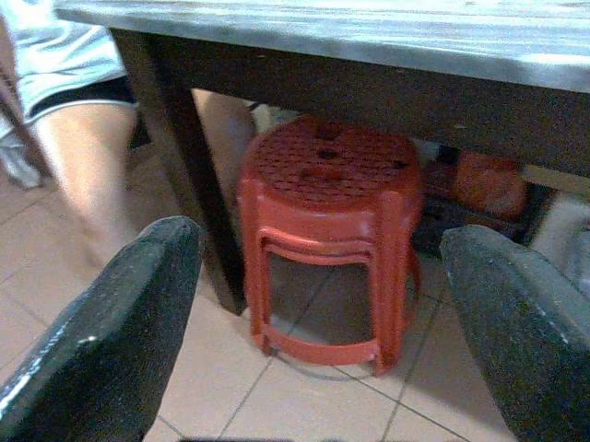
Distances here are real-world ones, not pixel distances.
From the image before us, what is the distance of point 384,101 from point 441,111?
0.160 feet

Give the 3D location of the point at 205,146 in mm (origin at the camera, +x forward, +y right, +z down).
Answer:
(615, -150, -112)

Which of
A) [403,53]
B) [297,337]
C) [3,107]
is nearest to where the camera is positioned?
[403,53]

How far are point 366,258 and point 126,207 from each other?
467mm

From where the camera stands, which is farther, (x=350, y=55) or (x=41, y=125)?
(x=41, y=125)

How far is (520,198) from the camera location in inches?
32.12

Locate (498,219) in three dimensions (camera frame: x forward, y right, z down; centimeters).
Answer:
(84.0, 45.7, 1.1)

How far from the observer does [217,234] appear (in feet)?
2.393

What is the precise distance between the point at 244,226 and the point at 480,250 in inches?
21.24

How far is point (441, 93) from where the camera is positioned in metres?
0.294

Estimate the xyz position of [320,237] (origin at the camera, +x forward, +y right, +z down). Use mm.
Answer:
(530, 35, 31)

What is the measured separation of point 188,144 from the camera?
585 millimetres

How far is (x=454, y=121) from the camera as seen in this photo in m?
0.302

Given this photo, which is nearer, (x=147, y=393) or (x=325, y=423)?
(x=147, y=393)

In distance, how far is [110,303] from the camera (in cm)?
6.1

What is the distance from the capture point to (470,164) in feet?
2.745

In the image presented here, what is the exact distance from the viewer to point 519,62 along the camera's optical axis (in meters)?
0.238

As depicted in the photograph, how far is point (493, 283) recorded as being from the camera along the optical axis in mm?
76

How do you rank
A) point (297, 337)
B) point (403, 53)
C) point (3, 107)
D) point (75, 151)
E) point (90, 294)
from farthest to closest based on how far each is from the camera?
point (3, 107)
point (297, 337)
point (75, 151)
point (403, 53)
point (90, 294)

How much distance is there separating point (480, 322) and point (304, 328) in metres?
0.834

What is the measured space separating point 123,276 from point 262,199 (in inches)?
19.26

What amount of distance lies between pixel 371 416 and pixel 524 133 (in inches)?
25.37

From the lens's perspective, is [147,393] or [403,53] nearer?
[147,393]
